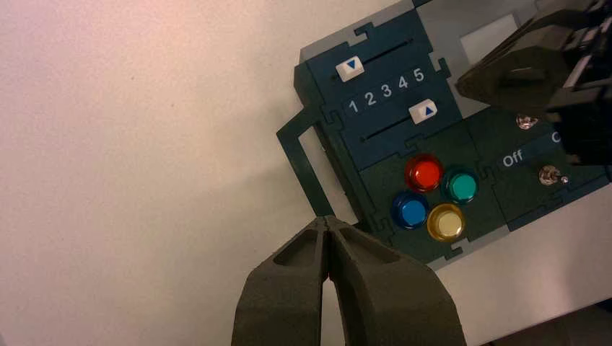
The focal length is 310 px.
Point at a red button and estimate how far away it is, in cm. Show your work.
Location: (423, 172)
Edges: (405, 173), (442, 173)
Apparent size = 442 − 405 = 37 px
True size ≈ 3.0 cm
Distance from the camera = focal length × true size / apparent size = 310 × 3.0 / 37 = 25.1 cm
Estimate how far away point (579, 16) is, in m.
0.170
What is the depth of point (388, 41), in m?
0.251
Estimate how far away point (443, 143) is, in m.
0.261
